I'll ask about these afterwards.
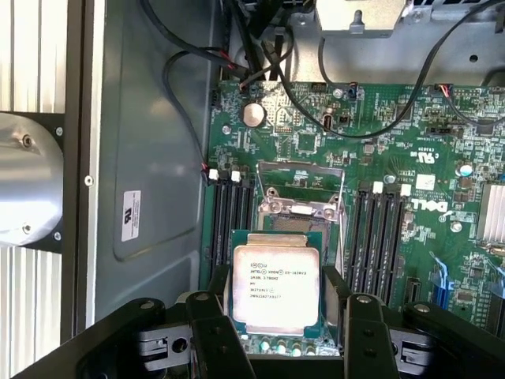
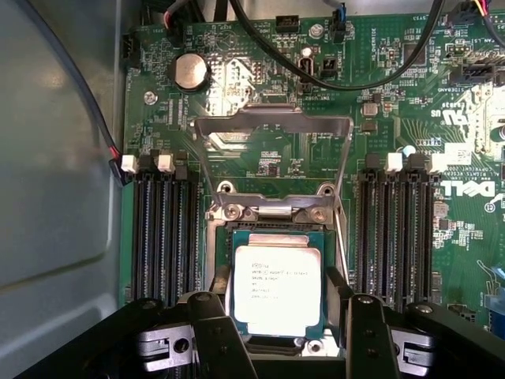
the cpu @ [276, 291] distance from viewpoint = 0.151 meters
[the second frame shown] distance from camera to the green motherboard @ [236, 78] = 0.178 meters
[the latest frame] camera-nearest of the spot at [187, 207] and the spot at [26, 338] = the spot at [26, 338]
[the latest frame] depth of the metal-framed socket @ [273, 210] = 0.167 meters
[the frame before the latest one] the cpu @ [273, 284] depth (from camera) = 0.138 meters
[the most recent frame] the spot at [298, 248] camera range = 0.155 meters
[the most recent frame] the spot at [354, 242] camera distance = 0.167 meters
